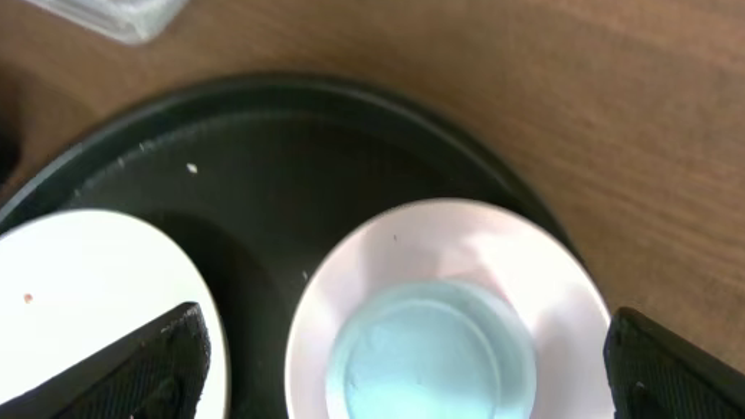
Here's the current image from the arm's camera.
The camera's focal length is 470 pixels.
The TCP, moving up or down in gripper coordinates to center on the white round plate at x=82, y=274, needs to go 3.7 inches down.
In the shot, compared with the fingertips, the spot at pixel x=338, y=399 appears lower.
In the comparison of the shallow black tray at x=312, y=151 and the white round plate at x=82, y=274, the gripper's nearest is the shallow black tray.
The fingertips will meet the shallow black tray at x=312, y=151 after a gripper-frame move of 2.0 inches to the left, 1.4 inches down and 6.7 inches forward.
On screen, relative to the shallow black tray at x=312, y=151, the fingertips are lower.
